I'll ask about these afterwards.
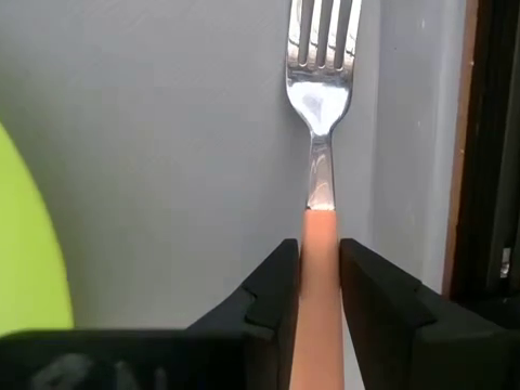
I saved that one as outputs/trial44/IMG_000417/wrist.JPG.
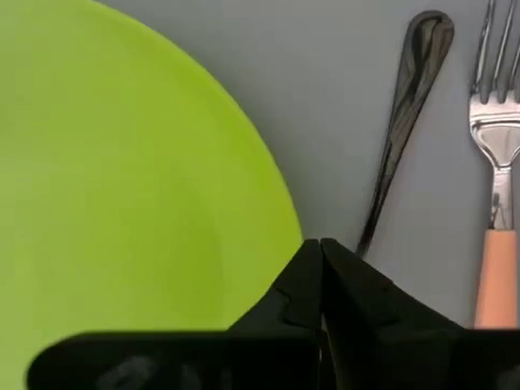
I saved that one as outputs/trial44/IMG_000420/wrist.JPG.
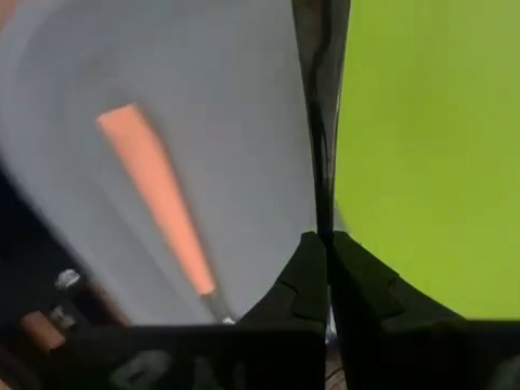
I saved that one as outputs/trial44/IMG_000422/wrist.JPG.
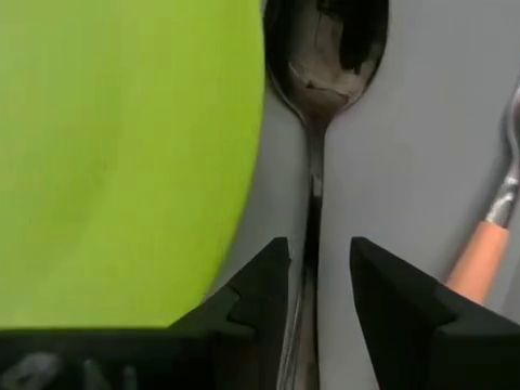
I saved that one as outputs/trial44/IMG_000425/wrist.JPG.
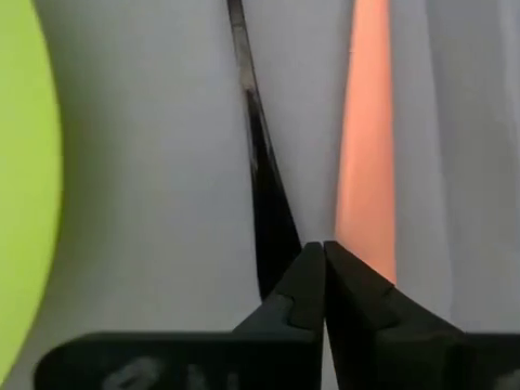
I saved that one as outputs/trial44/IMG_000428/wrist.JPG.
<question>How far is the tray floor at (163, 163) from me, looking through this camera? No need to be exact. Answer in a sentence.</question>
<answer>The tray floor at (163, 163) lies at roughly 0.12m from the camera.</answer>
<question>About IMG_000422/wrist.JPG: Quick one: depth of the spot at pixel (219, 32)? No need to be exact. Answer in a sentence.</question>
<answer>The estimated depth of the spot at pixel (219, 32) from the camera is 0.16m.</answer>
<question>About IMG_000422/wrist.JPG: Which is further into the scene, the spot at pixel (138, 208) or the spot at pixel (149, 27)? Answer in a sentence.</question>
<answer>Between the spot at pixel (138, 208) and the spot at pixel (149, 27), the object deeper in the scene is the spot at pixel (138, 208).</answer>
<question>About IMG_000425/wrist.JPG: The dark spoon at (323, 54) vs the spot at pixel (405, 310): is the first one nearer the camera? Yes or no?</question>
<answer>No.</answer>
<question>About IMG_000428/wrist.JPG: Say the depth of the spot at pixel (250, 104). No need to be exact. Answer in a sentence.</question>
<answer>Relative to the camera, the spot at pixel (250, 104) sits at a depth of 0.11m.</answer>
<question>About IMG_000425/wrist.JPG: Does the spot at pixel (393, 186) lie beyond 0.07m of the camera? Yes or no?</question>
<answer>Yes.</answer>
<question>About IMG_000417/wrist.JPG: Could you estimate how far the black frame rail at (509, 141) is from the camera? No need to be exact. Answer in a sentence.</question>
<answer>The black frame rail at (509, 141) is at a depth of 0.13m.</answer>
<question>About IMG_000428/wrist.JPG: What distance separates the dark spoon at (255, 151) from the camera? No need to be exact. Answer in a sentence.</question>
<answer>The camera sees the dark spoon at (255, 151) at a depth of 0.11m.</answer>
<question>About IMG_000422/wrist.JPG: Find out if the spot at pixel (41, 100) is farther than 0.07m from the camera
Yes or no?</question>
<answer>Yes.</answer>
